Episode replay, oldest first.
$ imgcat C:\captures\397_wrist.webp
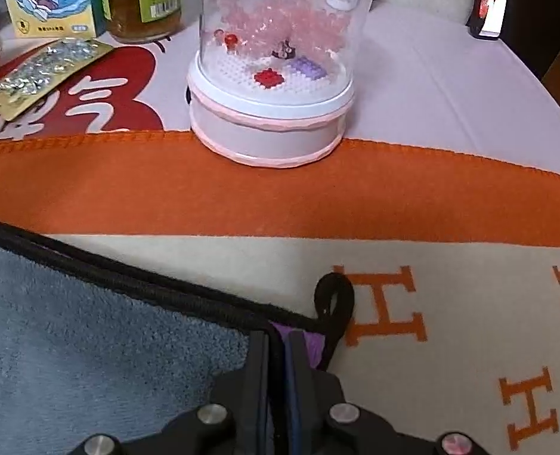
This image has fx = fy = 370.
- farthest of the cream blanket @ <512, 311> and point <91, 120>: Point <91, 120>
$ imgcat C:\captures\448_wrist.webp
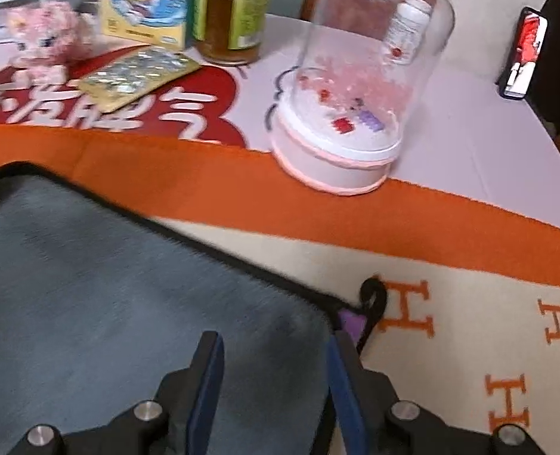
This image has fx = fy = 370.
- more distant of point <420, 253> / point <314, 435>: Point <420, 253>
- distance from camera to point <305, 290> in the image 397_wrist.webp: 18.1 cm
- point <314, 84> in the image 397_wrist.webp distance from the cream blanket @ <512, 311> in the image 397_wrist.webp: 18.3 cm
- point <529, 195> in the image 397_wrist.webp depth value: 24.9 cm
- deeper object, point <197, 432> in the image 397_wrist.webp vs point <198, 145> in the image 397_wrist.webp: Point <198, 145> in the image 397_wrist.webp
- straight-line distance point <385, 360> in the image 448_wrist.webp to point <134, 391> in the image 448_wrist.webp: 15.4 cm
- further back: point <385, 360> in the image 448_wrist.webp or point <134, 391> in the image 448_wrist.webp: Point <385, 360> in the image 448_wrist.webp
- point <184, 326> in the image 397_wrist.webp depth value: 15.3 cm
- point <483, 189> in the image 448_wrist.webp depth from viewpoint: 33.4 cm
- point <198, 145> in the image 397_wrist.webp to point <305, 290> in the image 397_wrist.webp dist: 11.4 cm
